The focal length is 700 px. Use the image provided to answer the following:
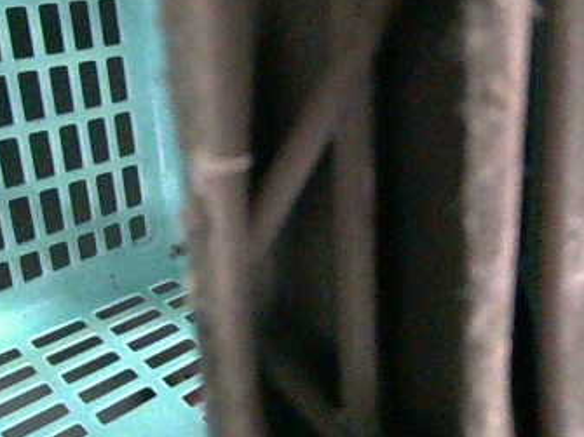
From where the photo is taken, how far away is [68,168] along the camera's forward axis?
32.0 cm

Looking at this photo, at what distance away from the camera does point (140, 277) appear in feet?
1.16

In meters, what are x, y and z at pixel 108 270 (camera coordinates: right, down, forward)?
(-0.085, 0.024, 0.343)

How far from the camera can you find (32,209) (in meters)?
0.32

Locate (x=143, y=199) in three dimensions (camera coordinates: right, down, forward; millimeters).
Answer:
(-71, -10, 348)

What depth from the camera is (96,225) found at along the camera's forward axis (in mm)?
335

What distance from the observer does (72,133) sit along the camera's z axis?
1.040 ft

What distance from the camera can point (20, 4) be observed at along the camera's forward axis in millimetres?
288

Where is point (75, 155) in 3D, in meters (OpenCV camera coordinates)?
(-0.095, -0.028, 0.321)

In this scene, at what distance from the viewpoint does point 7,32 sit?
11.36 inches

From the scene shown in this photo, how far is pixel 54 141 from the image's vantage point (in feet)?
1.03

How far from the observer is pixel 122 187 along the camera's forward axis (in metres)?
0.34
